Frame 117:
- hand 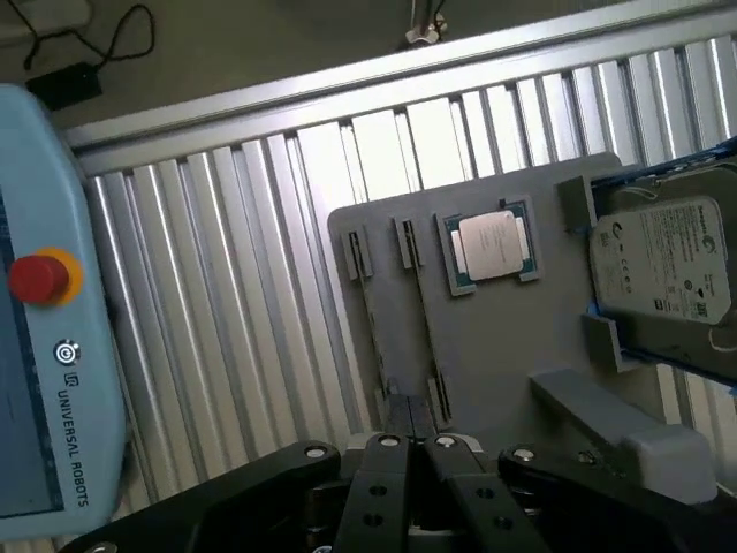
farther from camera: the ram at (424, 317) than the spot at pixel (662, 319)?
yes
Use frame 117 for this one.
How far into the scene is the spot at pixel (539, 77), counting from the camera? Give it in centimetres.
approx. 32.0 centimeters
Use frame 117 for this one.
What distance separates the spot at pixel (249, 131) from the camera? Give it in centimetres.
approx. 32.2 centimeters
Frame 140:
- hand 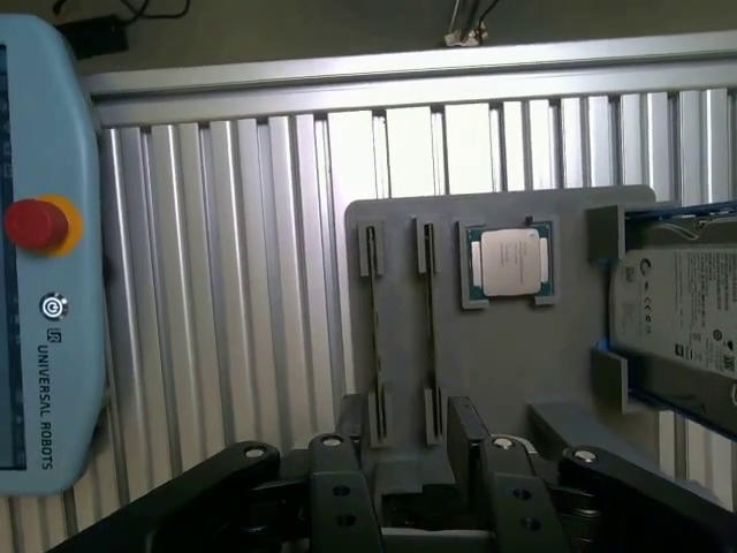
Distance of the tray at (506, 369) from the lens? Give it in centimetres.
approx. 30.7 centimeters
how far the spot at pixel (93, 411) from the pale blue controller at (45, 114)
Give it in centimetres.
approx. 18.3 centimeters
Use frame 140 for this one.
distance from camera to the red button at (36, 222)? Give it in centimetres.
approx. 25.2 centimeters
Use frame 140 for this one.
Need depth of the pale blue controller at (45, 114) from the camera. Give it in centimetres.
approx. 26.7 centimeters
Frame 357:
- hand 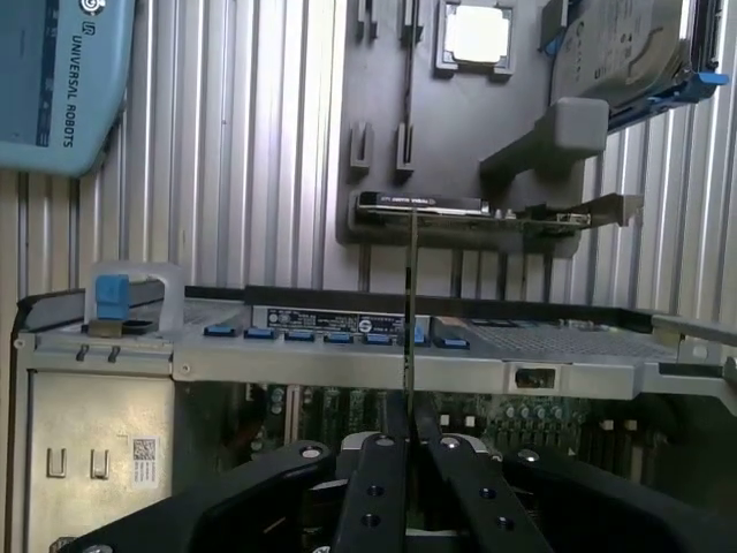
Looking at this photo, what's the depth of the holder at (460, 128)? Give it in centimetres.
approx. 37.2 centimeters
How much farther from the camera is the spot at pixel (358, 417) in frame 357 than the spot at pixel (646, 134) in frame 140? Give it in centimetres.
6.2 centimeters
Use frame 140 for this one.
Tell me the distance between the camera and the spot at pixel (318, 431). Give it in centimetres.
approx. 31.6 centimeters
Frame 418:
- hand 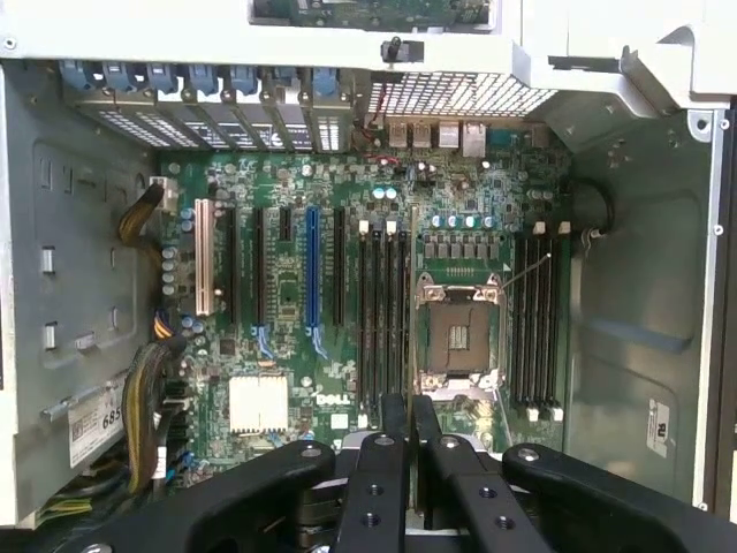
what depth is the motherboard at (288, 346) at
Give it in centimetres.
approx. 35.7 centimeters
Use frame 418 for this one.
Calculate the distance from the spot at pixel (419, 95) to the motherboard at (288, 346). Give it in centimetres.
approx. 20.7 centimeters
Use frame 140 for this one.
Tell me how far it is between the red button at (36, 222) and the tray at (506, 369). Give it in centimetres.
approx. 30.0 centimeters
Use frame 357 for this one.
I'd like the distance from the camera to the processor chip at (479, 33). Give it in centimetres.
approx. 35.5 centimeters
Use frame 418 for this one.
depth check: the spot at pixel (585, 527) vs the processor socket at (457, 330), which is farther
the processor socket at (457, 330)
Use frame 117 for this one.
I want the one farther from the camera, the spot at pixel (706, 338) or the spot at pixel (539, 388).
the spot at pixel (539, 388)
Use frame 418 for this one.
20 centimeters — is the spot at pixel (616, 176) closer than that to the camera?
no
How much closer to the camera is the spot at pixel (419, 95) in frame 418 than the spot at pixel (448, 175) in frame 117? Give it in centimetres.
6.1 centimeters
